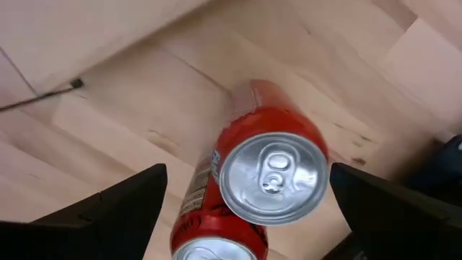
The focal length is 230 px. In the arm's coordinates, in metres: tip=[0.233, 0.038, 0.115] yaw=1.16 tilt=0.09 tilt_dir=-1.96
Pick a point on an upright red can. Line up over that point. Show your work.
Upright red can: at (271, 175)
Where the gripper would land: (251, 170)
Offset right in the image ≈ 0.008 m
Offset up in the image ≈ -0.002 m
Image right, in the arm's axes = (cos(yaw), sin(yaw)) = (cos(1.16), sin(1.16)) = (0.399, 0.917)
Image up, in the arm's axes = (-sin(yaw), cos(yaw)) = (-0.917, 0.399)
Move = offset right × image right + offset up × image up = 0.008 × (0.399, 0.917) + (-0.002) × (-0.917, 0.399) = (0.005, 0.007) m
Goal = tip + move = (0.233, 0.038) + (0.005, 0.007) = (0.238, 0.045) m
Length of the move = √(0.005² + 0.007²) = 0.009 m
Lined up before moving (within 0.02 m)? 0.009 < 0.02, so yes
